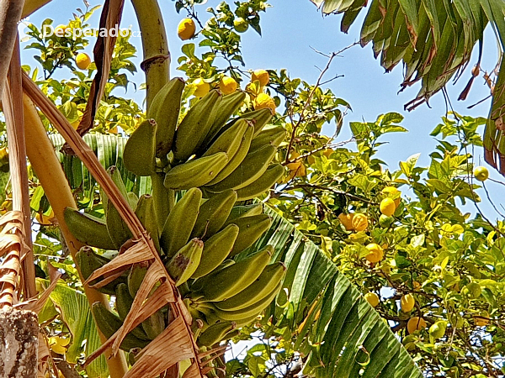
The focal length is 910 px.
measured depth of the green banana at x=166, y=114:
1.6 meters.
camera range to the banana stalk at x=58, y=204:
1.7 meters.
